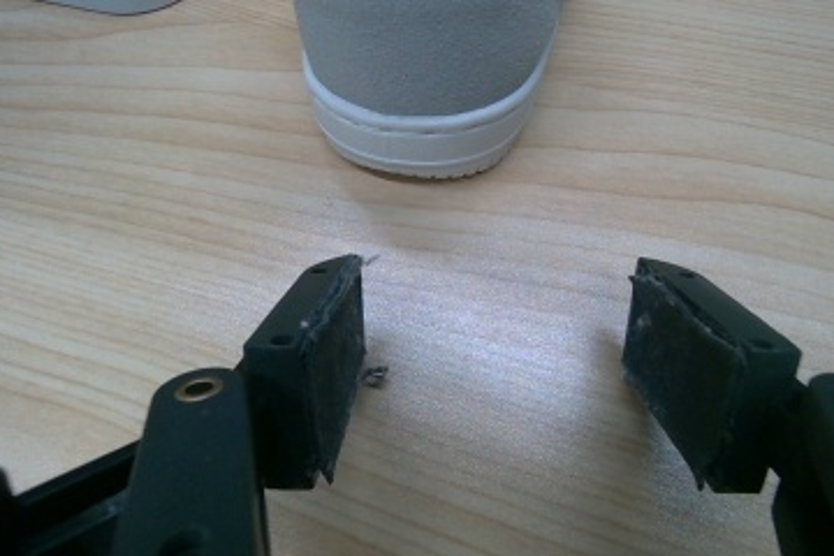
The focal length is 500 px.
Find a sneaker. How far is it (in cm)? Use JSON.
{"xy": [425, 68], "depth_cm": 10.0}
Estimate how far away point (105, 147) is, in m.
0.135
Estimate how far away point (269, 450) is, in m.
0.063
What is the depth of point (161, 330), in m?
0.110
